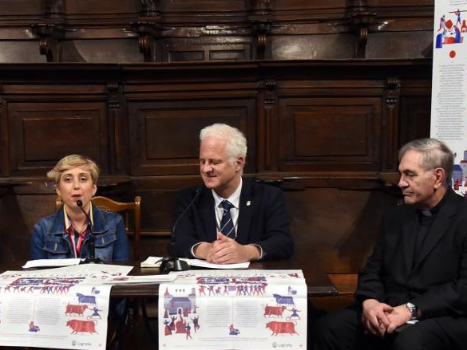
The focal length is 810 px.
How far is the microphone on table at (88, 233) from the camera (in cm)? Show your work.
Edges: (93, 200), (99, 262)
Real span ≈ 25.1 cm
Span in the image = sqrt((99 - 93)^2 + (262 - 200)^2) = 62 px
Depth = focal length * real span / span in the image = 810 * 25.1 / 62 = 327.9 cm
